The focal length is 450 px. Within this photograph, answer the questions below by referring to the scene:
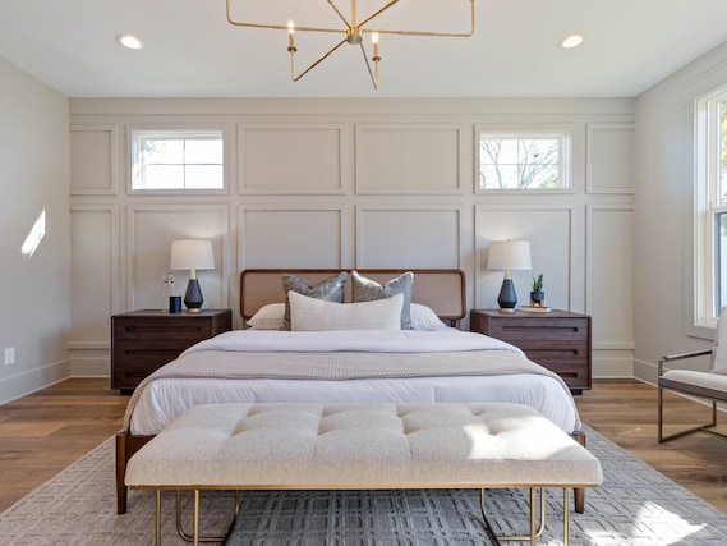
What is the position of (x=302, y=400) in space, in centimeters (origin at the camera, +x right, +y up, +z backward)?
(-27, -57, -199)

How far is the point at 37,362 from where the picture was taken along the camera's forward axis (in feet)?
12.5

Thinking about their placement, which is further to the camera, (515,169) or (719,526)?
(515,169)

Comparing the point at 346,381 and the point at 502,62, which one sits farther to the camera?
the point at 502,62

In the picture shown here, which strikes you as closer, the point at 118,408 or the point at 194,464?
the point at 194,464

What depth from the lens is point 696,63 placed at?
3.61m

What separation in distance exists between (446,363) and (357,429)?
0.79m

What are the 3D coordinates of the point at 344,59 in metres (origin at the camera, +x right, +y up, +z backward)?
(-0.15, 1.65, -3.48)

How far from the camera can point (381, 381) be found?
80.7 inches

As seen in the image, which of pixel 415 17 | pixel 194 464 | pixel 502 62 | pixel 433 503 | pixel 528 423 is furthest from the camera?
pixel 502 62

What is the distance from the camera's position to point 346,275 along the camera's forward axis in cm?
391

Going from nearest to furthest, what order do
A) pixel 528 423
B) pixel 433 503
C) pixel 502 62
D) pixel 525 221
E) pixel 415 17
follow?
pixel 528 423
pixel 433 503
pixel 415 17
pixel 502 62
pixel 525 221

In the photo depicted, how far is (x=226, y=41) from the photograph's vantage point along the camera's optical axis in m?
3.21

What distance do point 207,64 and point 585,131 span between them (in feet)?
11.3

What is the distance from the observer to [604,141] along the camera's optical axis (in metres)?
4.38

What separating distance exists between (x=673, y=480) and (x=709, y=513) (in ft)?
1.05

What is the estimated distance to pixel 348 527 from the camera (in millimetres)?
1802

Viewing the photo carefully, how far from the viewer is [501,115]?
433 cm

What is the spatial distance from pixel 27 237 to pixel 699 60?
5576 millimetres

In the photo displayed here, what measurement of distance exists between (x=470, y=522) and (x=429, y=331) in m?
1.40

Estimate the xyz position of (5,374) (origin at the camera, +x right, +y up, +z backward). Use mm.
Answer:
(-2817, -795, -3465)

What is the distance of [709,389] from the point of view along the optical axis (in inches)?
98.2

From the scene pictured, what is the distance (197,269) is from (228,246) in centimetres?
41
